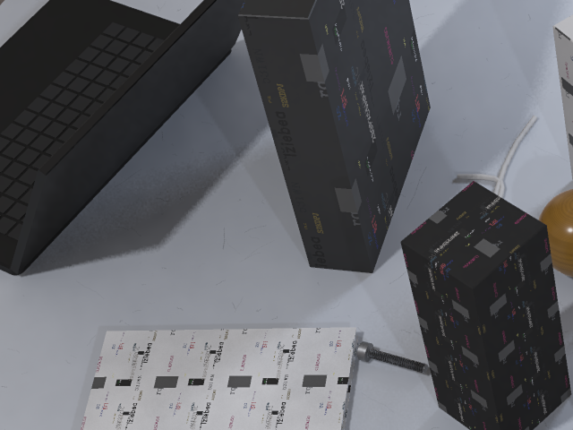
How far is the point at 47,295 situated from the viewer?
159.1 cm

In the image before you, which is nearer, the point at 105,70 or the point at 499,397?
the point at 499,397

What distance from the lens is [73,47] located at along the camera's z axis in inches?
70.59

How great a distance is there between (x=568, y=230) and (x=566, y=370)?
118 mm

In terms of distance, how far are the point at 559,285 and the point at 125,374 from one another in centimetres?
35.4

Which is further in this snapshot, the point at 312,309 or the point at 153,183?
the point at 153,183

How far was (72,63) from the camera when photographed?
1.776 m

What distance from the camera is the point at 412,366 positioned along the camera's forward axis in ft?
4.743

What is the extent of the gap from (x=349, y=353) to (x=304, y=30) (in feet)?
0.895

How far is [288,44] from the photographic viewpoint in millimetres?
1360

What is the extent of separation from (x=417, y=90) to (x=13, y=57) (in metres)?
0.425

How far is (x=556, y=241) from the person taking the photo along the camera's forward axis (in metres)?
1.448

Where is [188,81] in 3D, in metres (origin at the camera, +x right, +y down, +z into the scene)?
(-0.089, -0.120, 1.681)

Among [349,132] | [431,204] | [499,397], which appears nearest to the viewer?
[499,397]

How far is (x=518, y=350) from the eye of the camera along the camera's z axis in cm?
132.6

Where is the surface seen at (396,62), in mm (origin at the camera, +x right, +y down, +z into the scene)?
(91, -127, 1544)

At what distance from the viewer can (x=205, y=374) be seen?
1481 mm
